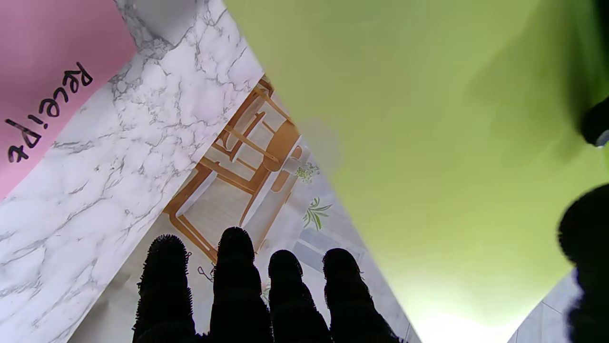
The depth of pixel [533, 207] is 19.0 cm.
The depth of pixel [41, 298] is 25.0 cm.
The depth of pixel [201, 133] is 40.2 cm.
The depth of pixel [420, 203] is 17.0 cm.
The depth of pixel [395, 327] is 55.0 cm.
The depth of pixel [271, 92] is 67.1 cm.
